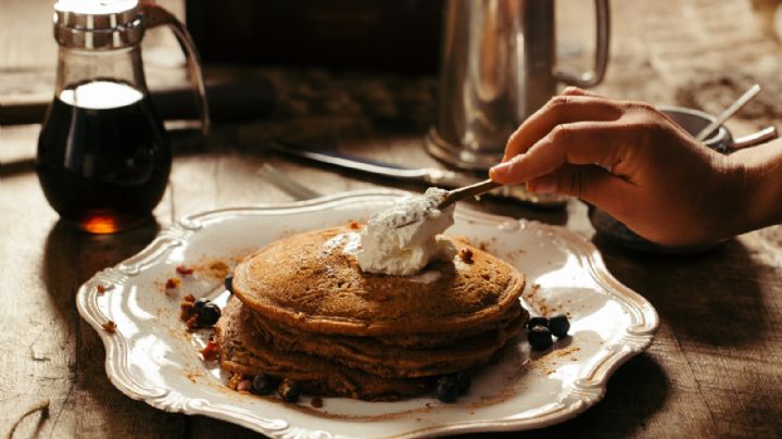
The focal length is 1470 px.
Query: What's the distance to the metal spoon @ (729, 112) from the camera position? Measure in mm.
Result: approx. 878 mm
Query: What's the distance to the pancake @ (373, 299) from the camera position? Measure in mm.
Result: approx. 711 mm
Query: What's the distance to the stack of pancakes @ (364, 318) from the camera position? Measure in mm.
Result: approx. 701 mm
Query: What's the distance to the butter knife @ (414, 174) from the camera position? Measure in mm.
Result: approx. 945 mm
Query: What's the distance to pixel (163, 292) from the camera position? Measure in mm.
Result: approx. 774 mm
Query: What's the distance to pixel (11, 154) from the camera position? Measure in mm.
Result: approx. 975 mm
